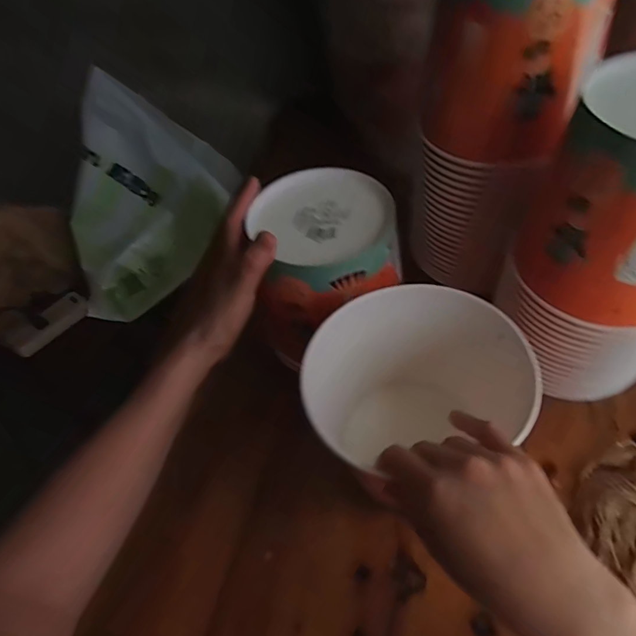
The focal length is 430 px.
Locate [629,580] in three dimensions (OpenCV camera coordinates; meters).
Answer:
(0.245, 0.207, 0.289)

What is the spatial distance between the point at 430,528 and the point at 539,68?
0.336 meters

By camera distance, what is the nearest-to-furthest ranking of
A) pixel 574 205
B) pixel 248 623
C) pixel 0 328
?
pixel 574 205
pixel 248 623
pixel 0 328

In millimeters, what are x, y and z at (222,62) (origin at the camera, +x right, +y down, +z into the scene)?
(-150, -413, 806)

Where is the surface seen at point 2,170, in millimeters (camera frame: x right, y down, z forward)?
(-571, -258, 915)

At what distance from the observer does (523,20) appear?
1.043 feet

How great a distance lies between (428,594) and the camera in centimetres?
31.7

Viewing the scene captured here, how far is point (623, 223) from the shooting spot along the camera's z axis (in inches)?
10.64

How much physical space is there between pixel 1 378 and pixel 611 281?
3.177ft

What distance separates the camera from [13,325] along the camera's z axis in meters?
0.800

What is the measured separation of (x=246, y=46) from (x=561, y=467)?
2.595ft

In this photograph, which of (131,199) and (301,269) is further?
(131,199)

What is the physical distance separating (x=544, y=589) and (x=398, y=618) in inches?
7.28

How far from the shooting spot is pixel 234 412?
1.643 ft

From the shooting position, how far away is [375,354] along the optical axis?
37.9 cm

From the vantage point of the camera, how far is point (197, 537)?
38.0 centimetres

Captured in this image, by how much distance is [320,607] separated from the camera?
12.95 inches

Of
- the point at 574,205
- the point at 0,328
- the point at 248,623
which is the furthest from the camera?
the point at 0,328

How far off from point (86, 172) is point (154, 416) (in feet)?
1.920

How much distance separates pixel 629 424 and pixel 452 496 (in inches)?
11.51

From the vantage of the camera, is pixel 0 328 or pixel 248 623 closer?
pixel 248 623

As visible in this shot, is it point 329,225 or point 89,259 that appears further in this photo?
point 89,259

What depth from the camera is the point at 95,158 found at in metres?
0.806
